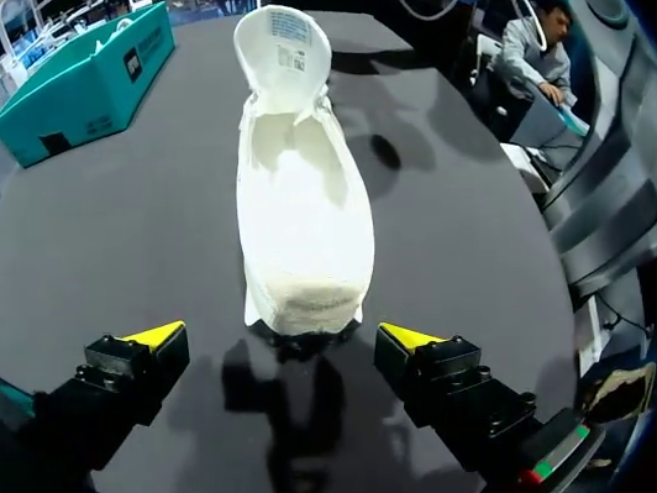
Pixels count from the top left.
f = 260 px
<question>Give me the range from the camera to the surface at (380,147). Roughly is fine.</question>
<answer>304 millimetres</answer>
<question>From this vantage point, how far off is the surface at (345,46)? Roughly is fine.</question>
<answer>456 millimetres</answer>
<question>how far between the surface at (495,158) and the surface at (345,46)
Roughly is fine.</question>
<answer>395 millimetres</answer>
